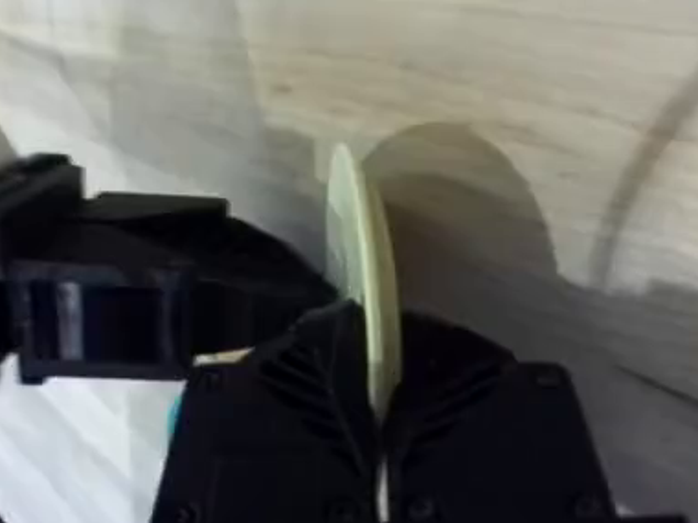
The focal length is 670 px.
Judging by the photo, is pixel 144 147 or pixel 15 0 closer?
pixel 144 147

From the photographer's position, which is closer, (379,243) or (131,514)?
(379,243)

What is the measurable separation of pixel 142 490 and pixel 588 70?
39.2 centimetres

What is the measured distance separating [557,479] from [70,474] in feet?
1.654

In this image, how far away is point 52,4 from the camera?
15.25 inches

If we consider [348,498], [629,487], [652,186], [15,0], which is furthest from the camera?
[15,0]

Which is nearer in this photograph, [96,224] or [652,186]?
[652,186]

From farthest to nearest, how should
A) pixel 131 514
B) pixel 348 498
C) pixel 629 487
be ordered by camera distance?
pixel 131 514
pixel 629 487
pixel 348 498

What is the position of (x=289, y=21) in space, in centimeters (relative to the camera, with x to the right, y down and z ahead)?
(-2.3, -9.1, 25.7)

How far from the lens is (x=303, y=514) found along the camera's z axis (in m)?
0.121

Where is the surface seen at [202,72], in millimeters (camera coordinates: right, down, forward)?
(-65, -84, 302)

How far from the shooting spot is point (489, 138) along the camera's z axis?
207 mm

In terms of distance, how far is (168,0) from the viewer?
1.012 feet

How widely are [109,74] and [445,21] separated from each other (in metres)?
0.218

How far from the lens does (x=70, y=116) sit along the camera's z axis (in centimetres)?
40.1

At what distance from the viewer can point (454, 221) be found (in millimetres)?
223

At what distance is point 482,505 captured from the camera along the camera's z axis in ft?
0.385

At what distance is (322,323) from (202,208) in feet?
0.324

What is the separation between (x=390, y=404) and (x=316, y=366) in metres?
0.022

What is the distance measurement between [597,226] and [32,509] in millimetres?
620

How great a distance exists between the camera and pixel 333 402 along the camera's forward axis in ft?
0.486

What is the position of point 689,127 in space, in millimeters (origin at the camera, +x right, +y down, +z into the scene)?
(86, -34, 166)

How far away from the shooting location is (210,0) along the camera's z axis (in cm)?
28.7
